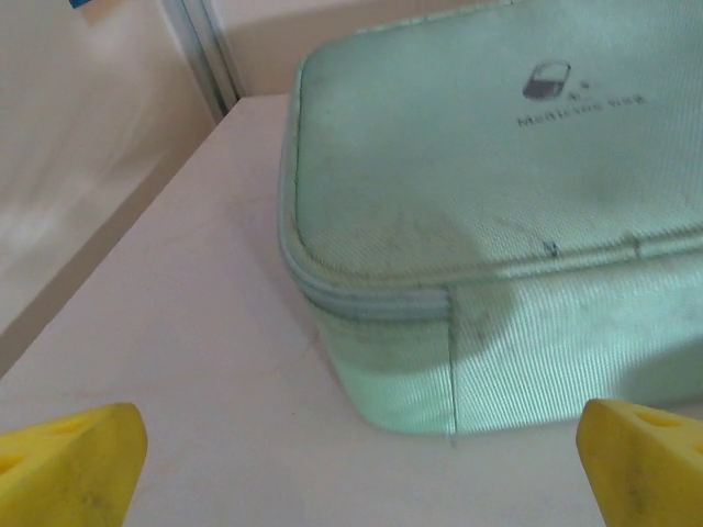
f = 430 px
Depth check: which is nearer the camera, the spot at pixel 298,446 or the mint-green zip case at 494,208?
The mint-green zip case at 494,208, I think.
